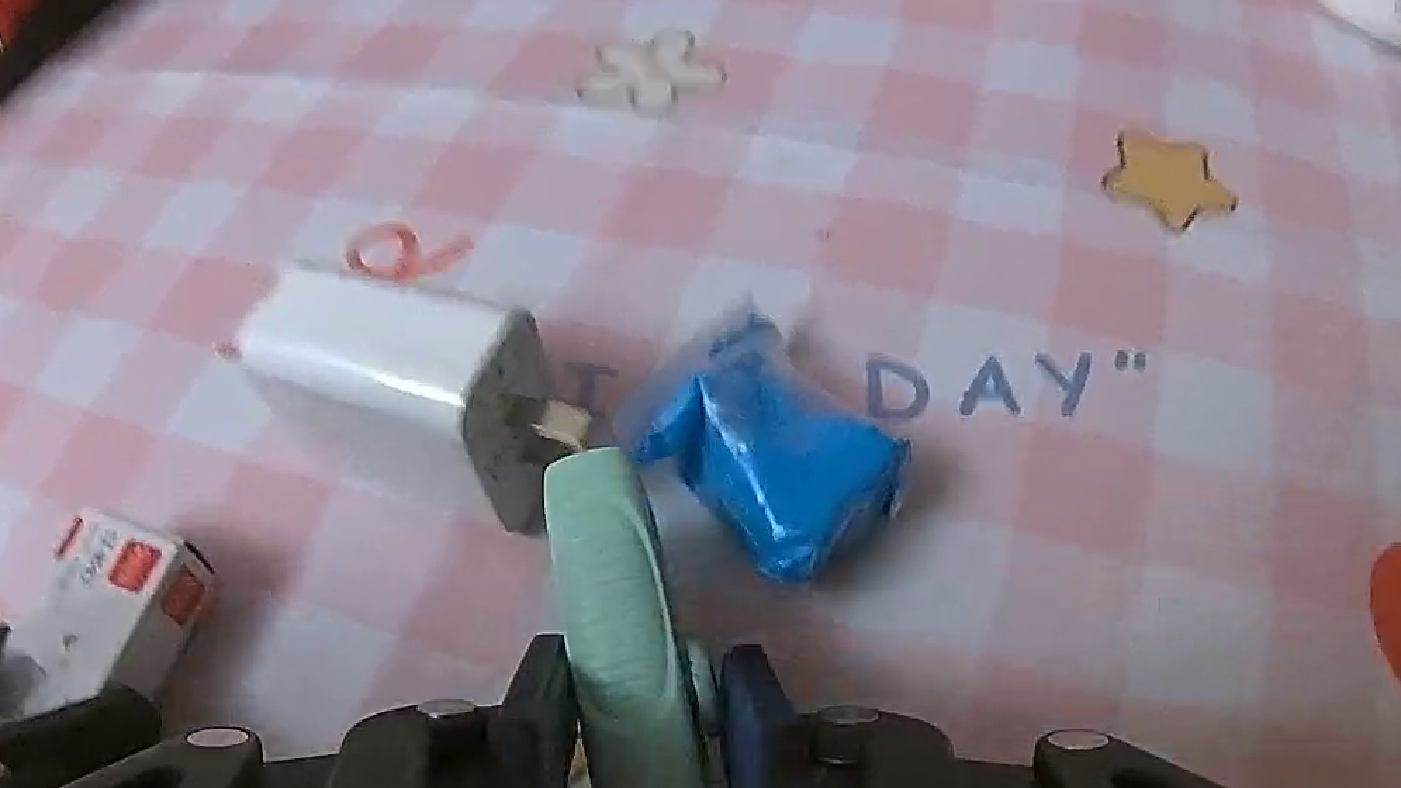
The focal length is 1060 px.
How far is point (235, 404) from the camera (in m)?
0.231
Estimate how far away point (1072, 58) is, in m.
0.265
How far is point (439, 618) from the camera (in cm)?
19.3
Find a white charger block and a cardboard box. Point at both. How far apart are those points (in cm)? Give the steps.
White charger block: at (422, 389), depth ≈ 17.1 cm
Cardboard box: at (125, 598), depth ≈ 17.9 cm
Difference across the image ≈ 7.2 cm
Depth difference = 17.9 - 17.1 = 0.8 cm
Straight-line distance = √(difference across the image² + depth difference²) = √(7.2² + 0.8²) = 7.2 cm
